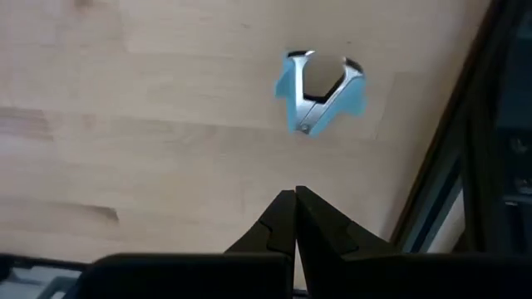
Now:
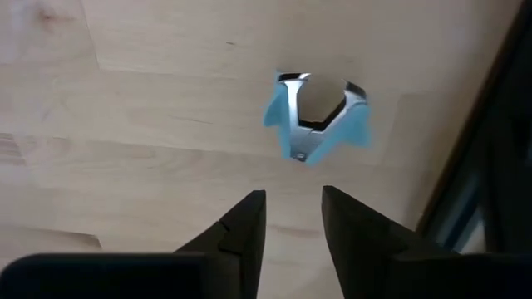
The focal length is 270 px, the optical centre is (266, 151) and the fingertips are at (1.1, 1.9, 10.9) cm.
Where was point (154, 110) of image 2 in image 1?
[173, 87]
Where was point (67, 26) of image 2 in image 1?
[100, 11]
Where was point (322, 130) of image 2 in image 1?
[324, 103]
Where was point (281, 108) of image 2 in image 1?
[289, 82]
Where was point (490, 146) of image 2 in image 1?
[467, 119]
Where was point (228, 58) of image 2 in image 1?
[242, 39]
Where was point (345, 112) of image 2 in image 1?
[344, 85]
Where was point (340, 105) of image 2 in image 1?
[340, 79]
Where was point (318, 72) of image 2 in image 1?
[321, 51]
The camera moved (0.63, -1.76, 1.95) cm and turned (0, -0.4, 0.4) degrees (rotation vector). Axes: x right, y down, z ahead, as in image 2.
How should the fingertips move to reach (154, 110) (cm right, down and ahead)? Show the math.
Same point in image 1: (173, 87)
Lens distortion: small
Corrected for the turn = (173, 87) rotated by (0, 0.4, -0.4) degrees = (175, 88)
Parallax in y = 88 - 110 = -22 px
Pixels from centre = 88 - 151 = -63 px
Depth = (focal length * move down - pixels from centre * move ahead) / parallax = (270 * (-1.76) - (-63) * 1.95) / (-22) = (-475.2 - (-122.85)) / (-22) = -352.35 / (-22) = 16.0 cm
Right of the camera = (x - centre x) * depth / focal length = (154 - 266) * 16.0 / 270 = -6.6 cm
Down from the camera = (y - centre y) * depth / focal length = (110 - 151) * 16.0 / 270 = -2.4 cm
Offset = (right, down, depth) - fingertips = (-6.6, -2.4, 16.0) - (1.1, 1.9, 10.9) = (-7.7, -4.3, 5.1) cm
Between the fingers? no
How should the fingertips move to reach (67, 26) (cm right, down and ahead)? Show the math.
Same point in image 1: (100, 11)
Lens distortion: small
Corrected for the turn = (100, 11) rotated by (0, 0.4, -0.4) degrees = (102, 13)
Parallax in x = 102 - 67 = 35 px
Pixels from centre = 102 - 266 = -164 px
Depth = (focal length * move right - pixels from centre * move ahead) / parallax = (270 * 0.63 - (-164) * 1.95) / 35 = (170.1 - (-319.8)) / 35 = 489.9 / 35 = 14.0 cm
Right of the camera = (x - centre x) * depth / focal length = (67 - 266) * 14.0 / 270 = -10.3 cm
Down from the camera = (y - centre y) * depth / focal length = (26 - 151) * 14.0 / 270 = -6.5 cm
Offset = (right, down, depth) - fingertips = (-10.3, -6.5, 14.0) - (1.1, 1.9, 10.9) = (-11.4, -8.4, 3.1) cm
Between the fingers? no
